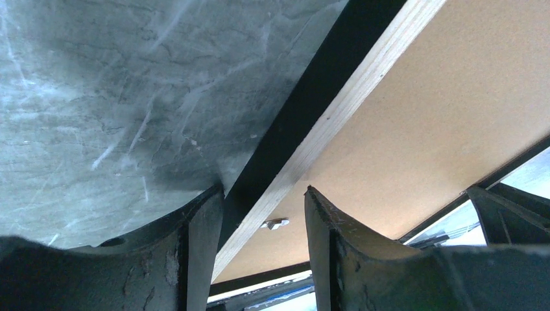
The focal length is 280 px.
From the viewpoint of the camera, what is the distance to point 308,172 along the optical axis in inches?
6.73

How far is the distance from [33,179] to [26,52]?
0.052m

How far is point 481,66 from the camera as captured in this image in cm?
15.7

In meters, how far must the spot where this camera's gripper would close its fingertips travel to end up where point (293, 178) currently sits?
0.018

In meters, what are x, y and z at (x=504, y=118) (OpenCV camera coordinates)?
(0.194, -0.033, 0.233)

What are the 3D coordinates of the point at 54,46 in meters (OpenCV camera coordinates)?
(-0.056, -0.028, 0.071)

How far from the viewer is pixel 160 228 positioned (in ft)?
0.284

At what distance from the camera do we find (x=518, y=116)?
0.242 metres

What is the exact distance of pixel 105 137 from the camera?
9.8 centimetres

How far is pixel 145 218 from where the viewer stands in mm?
145

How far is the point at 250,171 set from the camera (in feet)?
0.473

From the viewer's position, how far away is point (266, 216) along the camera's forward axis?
0.550 ft

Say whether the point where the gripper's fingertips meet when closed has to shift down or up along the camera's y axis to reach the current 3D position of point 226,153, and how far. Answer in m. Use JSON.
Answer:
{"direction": "up", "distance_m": 0.019}

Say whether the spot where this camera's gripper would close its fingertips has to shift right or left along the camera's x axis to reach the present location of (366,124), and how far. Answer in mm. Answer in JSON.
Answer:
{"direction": "right", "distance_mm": 58}

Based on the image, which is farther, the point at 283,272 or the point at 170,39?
the point at 283,272

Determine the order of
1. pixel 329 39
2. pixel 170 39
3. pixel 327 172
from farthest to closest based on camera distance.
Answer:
pixel 327 172 → pixel 329 39 → pixel 170 39

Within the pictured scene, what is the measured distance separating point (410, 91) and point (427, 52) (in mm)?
24

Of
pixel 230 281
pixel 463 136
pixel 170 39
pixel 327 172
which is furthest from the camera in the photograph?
pixel 230 281

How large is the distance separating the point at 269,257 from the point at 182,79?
221 millimetres

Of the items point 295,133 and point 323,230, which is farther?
point 295,133

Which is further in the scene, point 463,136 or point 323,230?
point 463,136

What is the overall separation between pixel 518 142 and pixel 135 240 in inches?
15.00

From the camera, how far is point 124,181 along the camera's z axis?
0.118 meters

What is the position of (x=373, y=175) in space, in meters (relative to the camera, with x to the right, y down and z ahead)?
(0.077, 0.014, 0.217)

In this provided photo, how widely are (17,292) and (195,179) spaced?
0.337ft

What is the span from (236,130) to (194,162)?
2.4 centimetres

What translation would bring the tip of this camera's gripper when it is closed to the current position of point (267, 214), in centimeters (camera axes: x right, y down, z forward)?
(0.2, 1.6, 1.7)
